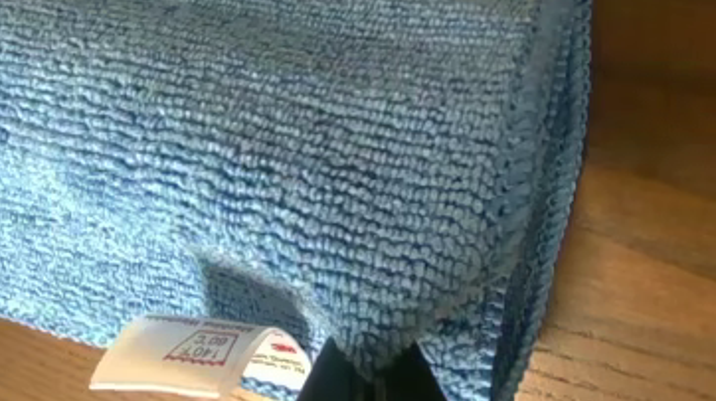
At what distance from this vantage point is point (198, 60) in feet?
0.374

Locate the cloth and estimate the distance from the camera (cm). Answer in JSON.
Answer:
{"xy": [171, 109], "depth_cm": 11.2}

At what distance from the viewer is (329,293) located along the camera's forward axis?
9.1cm

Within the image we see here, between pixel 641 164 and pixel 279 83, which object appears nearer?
pixel 279 83

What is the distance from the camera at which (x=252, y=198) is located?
0.101m

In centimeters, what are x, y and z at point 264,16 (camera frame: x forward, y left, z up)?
(11.7, 1.7, 3.4)

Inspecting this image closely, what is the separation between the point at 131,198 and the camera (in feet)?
0.384

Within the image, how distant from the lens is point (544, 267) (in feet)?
0.426

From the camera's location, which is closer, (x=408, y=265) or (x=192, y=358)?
(x=408, y=265)

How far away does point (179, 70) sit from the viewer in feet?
0.374

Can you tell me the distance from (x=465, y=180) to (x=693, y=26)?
6.4 centimetres

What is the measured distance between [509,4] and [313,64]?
0.112ft

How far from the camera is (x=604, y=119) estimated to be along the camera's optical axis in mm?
128

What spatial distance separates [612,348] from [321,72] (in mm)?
86

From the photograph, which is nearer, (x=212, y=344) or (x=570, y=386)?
(x=212, y=344)

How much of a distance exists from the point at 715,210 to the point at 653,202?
0.44 inches

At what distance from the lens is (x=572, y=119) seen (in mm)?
123

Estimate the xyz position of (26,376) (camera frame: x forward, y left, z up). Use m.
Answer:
(0.206, 0.104, -0.055)
